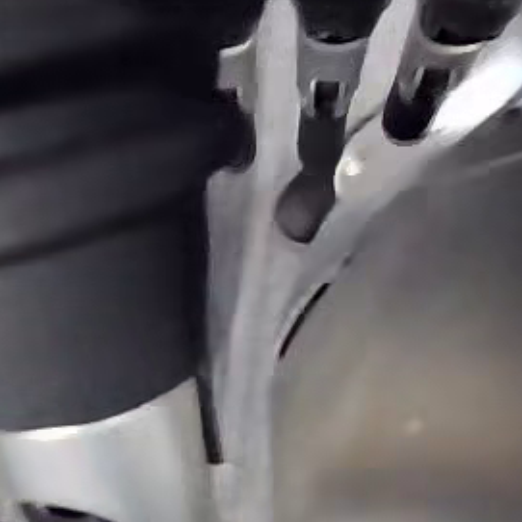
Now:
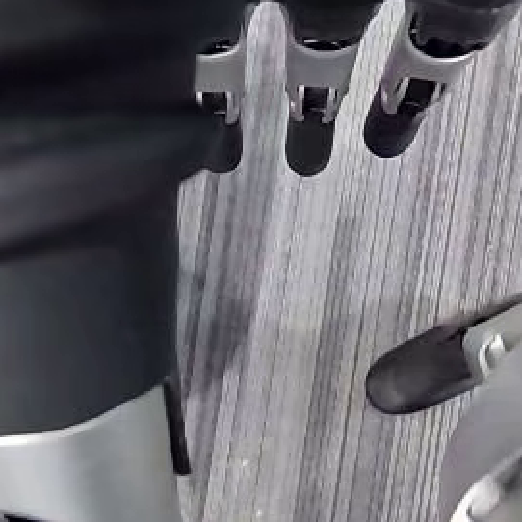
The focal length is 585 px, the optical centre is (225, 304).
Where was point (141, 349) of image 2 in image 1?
on the gripper
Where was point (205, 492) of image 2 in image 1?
hidden
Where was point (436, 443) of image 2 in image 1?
hidden
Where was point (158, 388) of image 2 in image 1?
on the gripper
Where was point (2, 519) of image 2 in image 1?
on the gripper
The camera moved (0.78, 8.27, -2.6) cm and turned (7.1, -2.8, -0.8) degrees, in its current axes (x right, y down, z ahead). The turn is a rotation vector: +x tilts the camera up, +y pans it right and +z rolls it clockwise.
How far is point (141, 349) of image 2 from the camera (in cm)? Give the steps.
Same point in image 1: it moves with the camera, so can't triangulate
Estimated depth ≈ 6.8 cm
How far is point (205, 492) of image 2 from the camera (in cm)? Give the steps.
Same point in image 1: hidden, so can't triangulate
Estimated depth ≈ 62.6 cm
